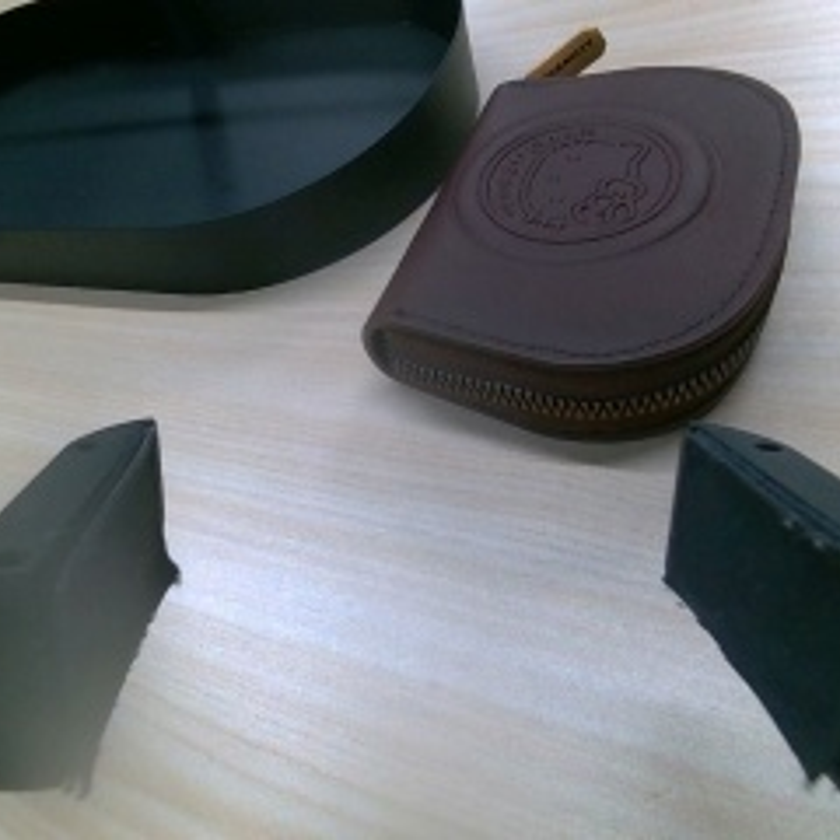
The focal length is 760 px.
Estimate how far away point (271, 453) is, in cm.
20.0
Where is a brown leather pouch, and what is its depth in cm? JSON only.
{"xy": [568, 313], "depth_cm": 16.4}
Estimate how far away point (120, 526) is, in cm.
8.4
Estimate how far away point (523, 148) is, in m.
0.198
